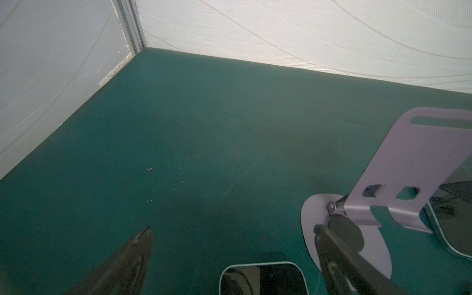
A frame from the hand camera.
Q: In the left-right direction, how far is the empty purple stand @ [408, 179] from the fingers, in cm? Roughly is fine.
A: 12 right
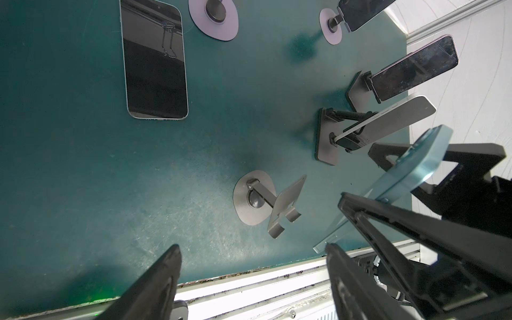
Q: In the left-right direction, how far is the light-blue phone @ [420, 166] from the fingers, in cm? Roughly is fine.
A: 9 right
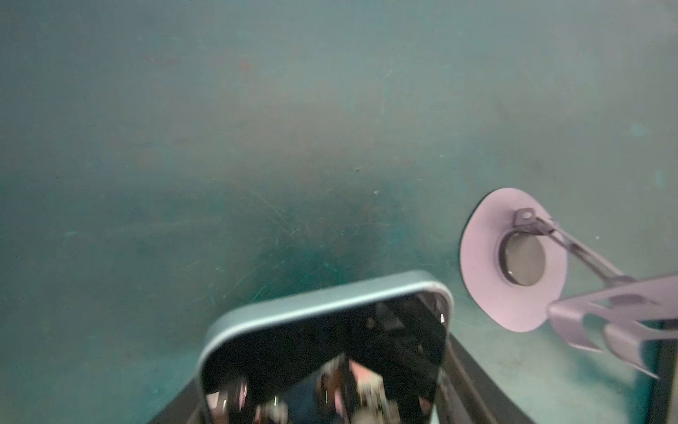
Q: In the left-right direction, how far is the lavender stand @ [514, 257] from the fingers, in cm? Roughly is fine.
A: 12 right
